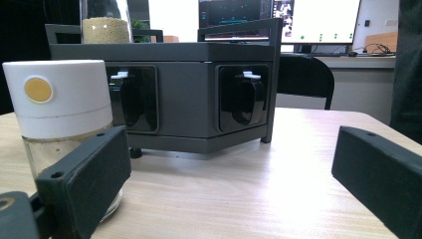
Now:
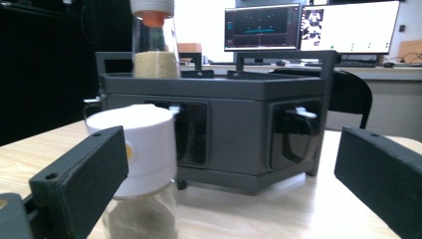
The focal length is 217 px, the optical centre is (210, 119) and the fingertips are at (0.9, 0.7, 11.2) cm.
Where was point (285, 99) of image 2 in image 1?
[231, 62]
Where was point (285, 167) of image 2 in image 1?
[236, 131]
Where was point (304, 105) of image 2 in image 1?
[251, 69]
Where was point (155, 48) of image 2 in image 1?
[104, 14]
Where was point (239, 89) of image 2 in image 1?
[184, 50]
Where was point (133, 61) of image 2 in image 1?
[81, 28]
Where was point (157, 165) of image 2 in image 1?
[85, 108]
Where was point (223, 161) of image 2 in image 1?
[174, 126]
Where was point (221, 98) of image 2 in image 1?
[168, 61]
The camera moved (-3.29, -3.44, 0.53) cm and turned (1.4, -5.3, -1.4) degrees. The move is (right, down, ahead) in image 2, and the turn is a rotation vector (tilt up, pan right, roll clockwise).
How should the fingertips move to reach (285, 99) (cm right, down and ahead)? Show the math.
Match in image 1: (231, 62)
Lens distortion: small
With the camera's turn undone = (231, 62) rotated by (-1.4, 5.3, 1.4) degrees = (253, 68)
Disparity in x = 253 − 285 = -32 px
Pixels from centre = 253 − 210 = 43 px
Depth = (focal length × move right − pixels from centre × move ahead) ÷ disparity = (217 × (-3.29) − 43 × 0.53) ÷ (-32) = (-713.93 − 22.79) ÷ (-32) = -736.72 ÷ (-32) = 23.0 cm
Right of the camera = (x − centre x) × depth ÷ focal length = (285 − 210) × 23.0 ÷ 217 = 7.9 cm
Down from the camera = (y − centre y) × depth ÷ focal length = (99 − 119) × 23.0 ÷ 217 = -2.1 cm
From the fingertips = (right, down, depth) − fingertips = (7.9, -2.1, 23.0) − (0.9, 0.7, 11.2) = (7.0, -2.8, 11.8) cm
Is that point where the fingertips would close? no
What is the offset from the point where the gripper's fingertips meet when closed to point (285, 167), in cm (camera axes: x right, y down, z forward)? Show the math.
Match in image 1: (236, 131)
Lens distortion: small
With the camera's turn undone = (236, 131) rotated by (-1.4, 5.3, 1.4) degrees = (256, 137)
Disparity in y = 137 − 167 = -30 px
Pixels from centre = 137 − 119 = 18 px
Depth = (focal length × move down − pixels from centre × move ahead) ÷ disparity = (217 × (-3.44) − 18 × 0.53) ÷ (-30) = (-746.48 − 9.54) ÷ (-30) = -756.02 ÷ (-30) = 25.2 cm
Right of the camera = (x − centre x) × depth ÷ focal length = (285 − 210) × 25.2 ÷ 217 = 8.7 cm
Down from the camera = (y − centre y) × depth ÷ focal length = (167 − 119) × 25.2 ÷ 217 = 5.6 cm
From the fingertips = (right, down, depth) − fingertips = (8.7, 5.6, 25.2) − (0.9, 0.7, 11.2) = (7.8, 4.9, 14.0) cm
Is that point where the fingertips would close? no
